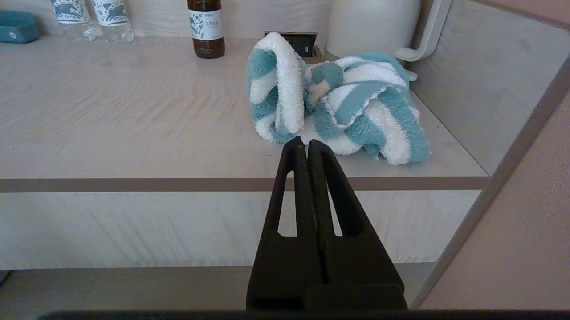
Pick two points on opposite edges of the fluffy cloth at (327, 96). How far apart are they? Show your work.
True size ≈ 20.5 cm
Opposite edges: (247, 81), (419, 115)
Apparent size = sqrt((419 - 247)^2 + (115 - 81)^2) = 175 px
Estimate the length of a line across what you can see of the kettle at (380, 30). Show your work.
True size ≈ 17.0 cm
Opposite edges: (328, 30), (441, 30)
Apparent size = 441 - 328 = 113 px
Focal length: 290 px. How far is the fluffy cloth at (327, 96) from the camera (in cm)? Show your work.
Depth = focal length * true size / apparent size = 290 * 20.5 / 175 = 34.0 cm
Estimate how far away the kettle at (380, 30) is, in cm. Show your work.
Depth = focal length * true size / apparent size = 290 * 17.0 / 113 = 43.6 cm
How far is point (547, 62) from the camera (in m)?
0.25
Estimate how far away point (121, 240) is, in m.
0.36
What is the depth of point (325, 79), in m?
0.34
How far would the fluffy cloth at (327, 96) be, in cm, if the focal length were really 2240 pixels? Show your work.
Depth = focal length * true size / apparent size = 2240 * 20.5 / 175 = 262.4 cm
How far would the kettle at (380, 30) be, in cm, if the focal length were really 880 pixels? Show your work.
Depth = focal length * true size / apparent size = 880 * 17.0 / 113 = 132.4 cm
